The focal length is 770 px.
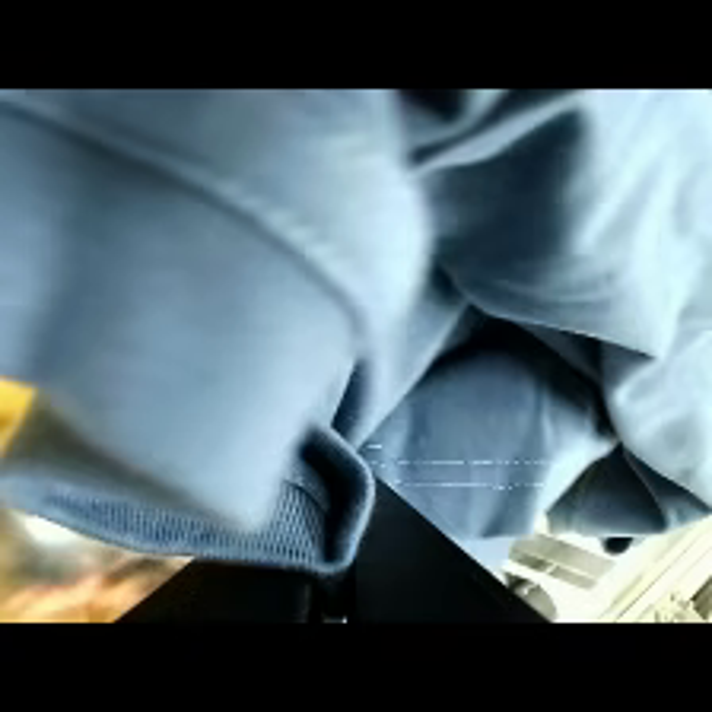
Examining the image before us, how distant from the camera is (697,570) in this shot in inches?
22.58

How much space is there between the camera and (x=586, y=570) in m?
0.454

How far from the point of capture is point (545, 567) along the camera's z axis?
0.432m

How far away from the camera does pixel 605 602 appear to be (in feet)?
1.635

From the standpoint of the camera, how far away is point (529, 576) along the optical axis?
429 millimetres

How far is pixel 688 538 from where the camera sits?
558mm

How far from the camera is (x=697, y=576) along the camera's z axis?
1.878 feet
